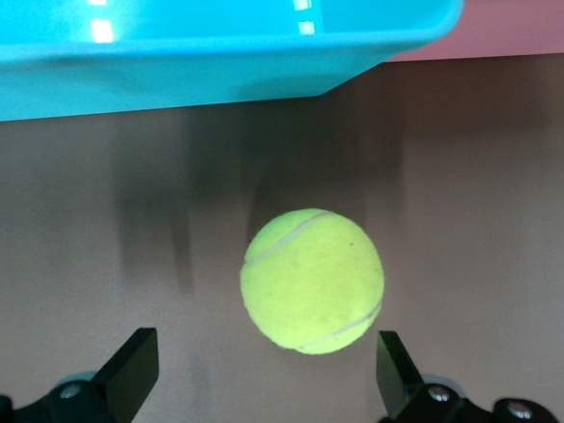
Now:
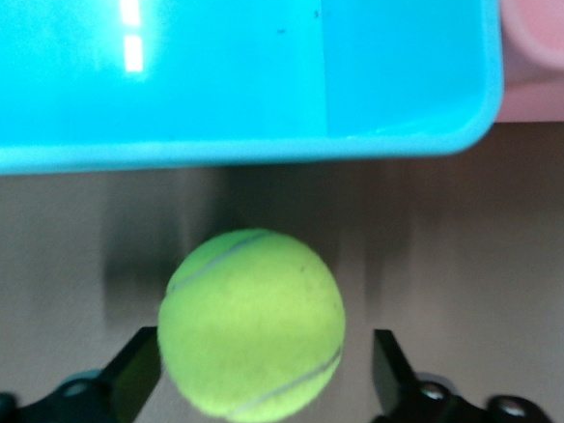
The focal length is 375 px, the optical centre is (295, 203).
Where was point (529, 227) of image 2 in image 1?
[499, 151]
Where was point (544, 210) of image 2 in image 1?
[510, 136]
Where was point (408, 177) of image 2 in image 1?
[397, 113]
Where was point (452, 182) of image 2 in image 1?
[434, 116]
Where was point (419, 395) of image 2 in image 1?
on the gripper
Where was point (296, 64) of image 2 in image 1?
[299, 21]
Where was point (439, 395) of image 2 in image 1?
on the gripper
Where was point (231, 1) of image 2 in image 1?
out of view
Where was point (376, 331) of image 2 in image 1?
on the gripper
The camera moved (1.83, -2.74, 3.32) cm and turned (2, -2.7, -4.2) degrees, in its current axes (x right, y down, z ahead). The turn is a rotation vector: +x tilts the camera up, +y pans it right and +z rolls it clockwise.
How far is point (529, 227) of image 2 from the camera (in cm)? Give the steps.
Match in image 1: (499, 151)
Lens distortion: small
Without the rotation = (499, 151) rotated by (-2, 2.7, 4.2) degrees = (525, 179)
Disparity in y = 179 - 227 = -48 px
Pixels from centre = 179 - 203 = -24 px
Depth = (focal length × move down - pixels from centre × move ahead) / disparity = (375 × (-2.74) - (-24) × 3.32) / (-48) = (-1027.5 - (-79.68)) / (-48) = -947.82 / (-48) = 19.7 cm
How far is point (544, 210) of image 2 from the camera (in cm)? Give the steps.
Match in image 1: (510, 136)
Lens distortion: small
Without the rotation = (510, 136) rotated by (-2, 2.7, 4.2) degrees = (537, 165)
Disparity in y = 165 - 210 = -45 px
Pixels from centre = 165 - 203 = -38 px
Depth = (focal length × move down - pixels from centre × move ahead) / disparity = (375 × (-2.74) - (-38) × 3.32) / (-45) = (-1027.5 - (-126.16)) / (-45) = -901.34 / (-45) = 20.0 cm
